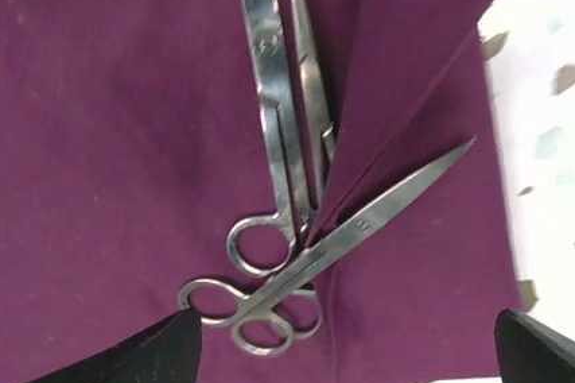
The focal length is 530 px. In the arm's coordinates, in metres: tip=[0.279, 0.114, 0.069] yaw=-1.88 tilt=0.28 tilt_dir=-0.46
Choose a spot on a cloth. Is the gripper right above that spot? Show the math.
Cloth: at (89, 162)
Where the gripper would land: (342, 222)
Error right in the picture ≈ -0.087 m
Error up in the picture ≈ 0.025 m
Picture right, in the arm's axes = (cos(yaw), sin(yaw)) = (cos(-1.88), sin(-1.88)) = (-0.304, -0.953)
Picture up, in the arm's axes = (-sin(yaw), cos(yaw)) = (0.953, -0.304)
Move = error right × picture right + error up × picture up = -0.087 × (-0.304, -0.953) + 0.025 × (0.953, -0.304) = (0.050, 0.075) m
Goal = tip + move = (0.279, 0.114) + (0.050, 0.075) = (0.329, 0.189) m
Length of the move = √(0.050² + 0.075²) = 0.090 m
Lined up (within 0.02 m)? 0.090 ≥ 0.02, so no
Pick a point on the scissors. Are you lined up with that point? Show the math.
Scissors: at (256, 305)
Where the gripper would land: (342, 222)
Error right in the picture ≈ -0.036 m
Error up in the picture ≈ -0.042 m
Picture right, in the arm's axes = (cos(yaw), sin(yaw)) = (cos(-1.88), sin(-1.88)) = (-0.304, -0.953)
Picture up, in the arm's axes = (-sin(yaw), cos(yaw)) = (0.953, -0.304)
Move = error right × picture right + error up × picture up = -0.036 × (-0.304, -0.953) + (-0.042) × (0.953, -0.304) = (-0.029, 0.047) m
Goal = tip + move = (0.279, 0.114) + (-0.029, 0.047) = (0.250, 0.161) m
Length of the move = √((-0.029)² + 0.047²) = 0.055 m
Lined up (within 0.02 m)? 0.055 ≥ 0.02, so no
